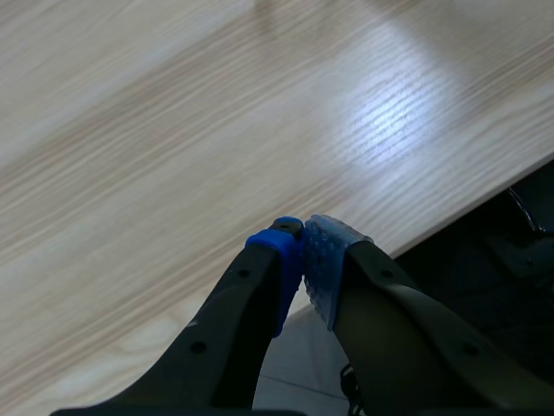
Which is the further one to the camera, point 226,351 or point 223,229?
point 223,229

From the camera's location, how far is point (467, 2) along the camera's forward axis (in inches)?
9.07

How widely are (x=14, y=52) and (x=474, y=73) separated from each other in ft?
1.179

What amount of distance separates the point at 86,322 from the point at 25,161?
138mm

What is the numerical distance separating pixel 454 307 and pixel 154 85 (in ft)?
1.118

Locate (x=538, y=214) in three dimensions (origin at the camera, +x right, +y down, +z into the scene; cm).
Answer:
(26.2, 0.6, 37.7)

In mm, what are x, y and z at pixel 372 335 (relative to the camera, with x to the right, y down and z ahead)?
(22, 29, 86)

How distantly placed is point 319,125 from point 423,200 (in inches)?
2.89

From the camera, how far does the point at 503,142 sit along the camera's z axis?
7.60 inches

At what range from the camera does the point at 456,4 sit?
0.232 meters

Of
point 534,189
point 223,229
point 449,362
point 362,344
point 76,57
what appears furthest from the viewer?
point 534,189

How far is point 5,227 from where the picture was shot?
253mm

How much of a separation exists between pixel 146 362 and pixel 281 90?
6.94 inches

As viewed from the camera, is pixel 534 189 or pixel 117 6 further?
pixel 534 189

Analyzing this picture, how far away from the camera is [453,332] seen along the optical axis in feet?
0.219

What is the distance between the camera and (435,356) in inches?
2.49

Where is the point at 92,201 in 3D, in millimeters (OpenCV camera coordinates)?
(-119, -4, 243)

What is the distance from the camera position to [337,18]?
9.87 inches

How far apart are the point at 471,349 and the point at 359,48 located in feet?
0.702

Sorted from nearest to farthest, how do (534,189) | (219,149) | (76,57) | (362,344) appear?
1. (362,344)
2. (219,149)
3. (76,57)
4. (534,189)

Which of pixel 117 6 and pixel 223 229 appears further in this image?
pixel 117 6

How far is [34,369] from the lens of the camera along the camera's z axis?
208 mm

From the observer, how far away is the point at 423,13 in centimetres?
23.5
